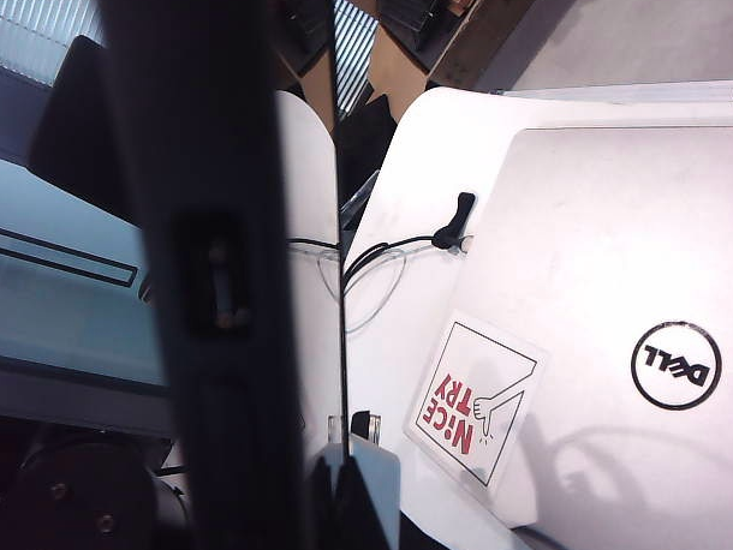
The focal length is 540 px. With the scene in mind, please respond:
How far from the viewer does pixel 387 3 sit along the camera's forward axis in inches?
73.90

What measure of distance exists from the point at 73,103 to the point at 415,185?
106.6cm

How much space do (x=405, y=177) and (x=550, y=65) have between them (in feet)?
3.53

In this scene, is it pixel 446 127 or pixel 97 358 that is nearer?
pixel 446 127

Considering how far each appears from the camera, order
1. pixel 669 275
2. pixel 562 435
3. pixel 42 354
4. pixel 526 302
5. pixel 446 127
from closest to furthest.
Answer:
pixel 669 275
pixel 562 435
pixel 526 302
pixel 446 127
pixel 42 354

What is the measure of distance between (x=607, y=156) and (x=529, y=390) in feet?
0.46

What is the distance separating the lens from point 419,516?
0.37 meters

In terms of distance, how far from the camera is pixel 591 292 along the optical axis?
29.1 centimetres

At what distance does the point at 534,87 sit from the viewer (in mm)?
1422

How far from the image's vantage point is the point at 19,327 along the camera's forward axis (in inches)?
119.46

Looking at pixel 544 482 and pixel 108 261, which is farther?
pixel 108 261

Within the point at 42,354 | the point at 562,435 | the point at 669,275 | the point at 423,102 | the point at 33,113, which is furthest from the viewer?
the point at 42,354

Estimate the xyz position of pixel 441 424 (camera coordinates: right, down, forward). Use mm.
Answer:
(49, 98, 357)

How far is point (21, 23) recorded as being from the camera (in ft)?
5.82

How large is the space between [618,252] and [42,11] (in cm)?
208.9

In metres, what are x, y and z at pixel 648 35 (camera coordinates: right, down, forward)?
(0.606, -0.516, 1.169)

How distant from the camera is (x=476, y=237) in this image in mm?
381

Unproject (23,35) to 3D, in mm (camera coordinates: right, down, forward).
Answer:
(-1133, -792, 1801)

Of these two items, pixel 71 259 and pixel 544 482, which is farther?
pixel 71 259

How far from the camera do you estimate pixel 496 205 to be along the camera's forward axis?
14.62 inches

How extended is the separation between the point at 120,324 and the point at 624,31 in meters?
2.99

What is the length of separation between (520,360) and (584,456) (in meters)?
0.07

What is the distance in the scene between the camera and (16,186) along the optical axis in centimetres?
280.9
